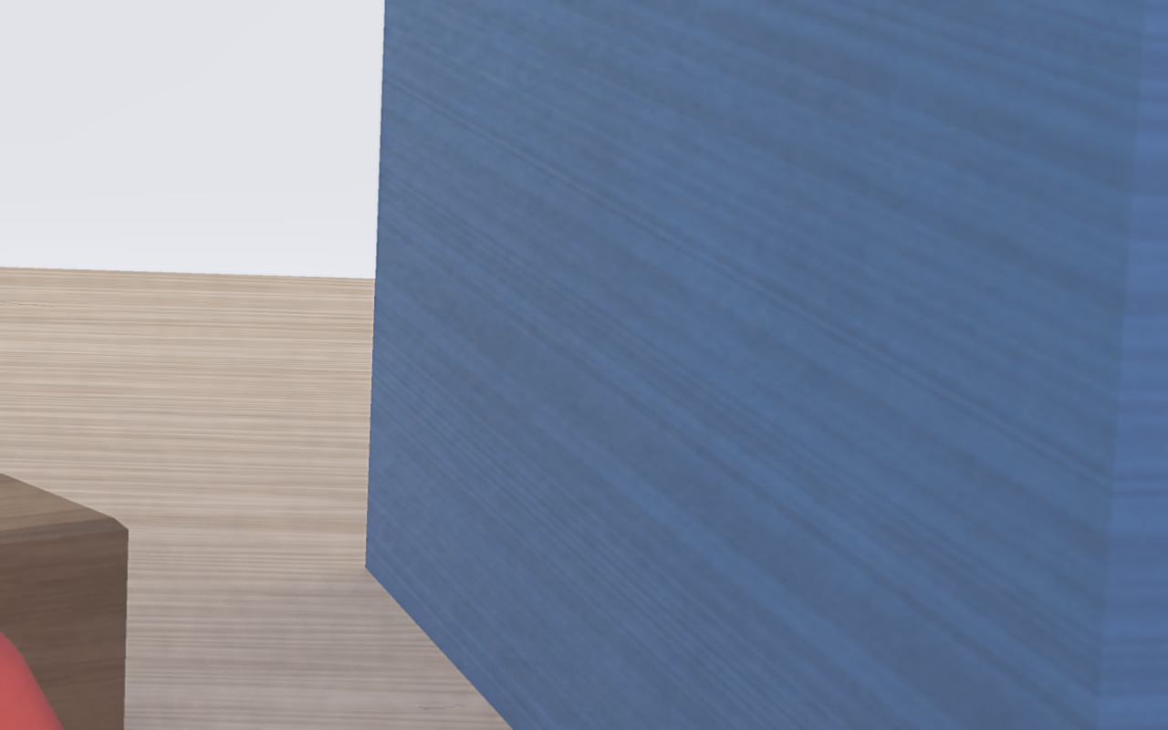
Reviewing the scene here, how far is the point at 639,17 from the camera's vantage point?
51.5 cm

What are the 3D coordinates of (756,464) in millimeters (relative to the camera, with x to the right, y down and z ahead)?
(19, 11, 471)

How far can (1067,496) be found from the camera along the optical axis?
0.381 m

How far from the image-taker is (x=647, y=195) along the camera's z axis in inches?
20.17

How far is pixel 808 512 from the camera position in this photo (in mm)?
453

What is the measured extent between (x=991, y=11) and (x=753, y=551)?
9.3cm

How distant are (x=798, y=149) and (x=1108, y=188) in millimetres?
87

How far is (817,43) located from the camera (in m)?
0.449

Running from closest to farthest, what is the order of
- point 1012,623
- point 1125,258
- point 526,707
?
point 1125,258 → point 1012,623 → point 526,707

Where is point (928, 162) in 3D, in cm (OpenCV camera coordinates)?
(3.4, -2.0, 41.6)

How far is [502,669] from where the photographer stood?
22.98 inches

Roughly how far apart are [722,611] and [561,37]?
100 millimetres

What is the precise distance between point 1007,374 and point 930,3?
4.2 centimetres

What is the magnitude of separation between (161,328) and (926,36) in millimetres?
472

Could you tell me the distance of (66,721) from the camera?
1.796 feet

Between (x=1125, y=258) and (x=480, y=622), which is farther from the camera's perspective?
(x=480, y=622)

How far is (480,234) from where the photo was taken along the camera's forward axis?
1.949ft

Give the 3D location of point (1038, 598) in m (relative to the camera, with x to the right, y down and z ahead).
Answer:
(0.042, 0.022, 0.388)

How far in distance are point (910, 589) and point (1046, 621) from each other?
0.037 meters

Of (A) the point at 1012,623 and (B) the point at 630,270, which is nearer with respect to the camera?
(A) the point at 1012,623

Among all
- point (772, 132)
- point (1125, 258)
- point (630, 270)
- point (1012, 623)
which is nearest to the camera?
point (1125, 258)

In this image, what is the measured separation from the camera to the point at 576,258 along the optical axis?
1.786 feet
